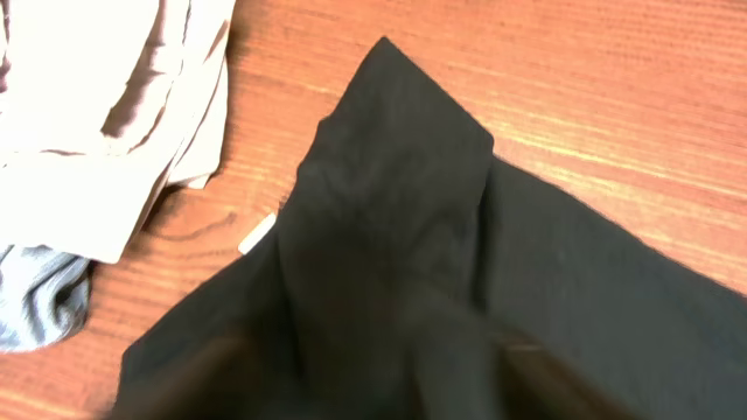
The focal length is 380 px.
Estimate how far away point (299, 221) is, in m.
0.217
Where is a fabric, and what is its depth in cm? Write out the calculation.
Position in the image: (42, 273)
Edges: (44, 247), (44, 345)
Apparent span = 345 - 247 = 98 px
Real span: about 4.8 cm
Distance = focal length * real span / apparent span = 380 * 4.8 / 98 = 18.6 cm
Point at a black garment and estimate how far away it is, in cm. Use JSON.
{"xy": [439, 296], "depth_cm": 21.0}
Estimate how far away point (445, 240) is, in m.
0.217
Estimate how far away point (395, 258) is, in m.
0.214
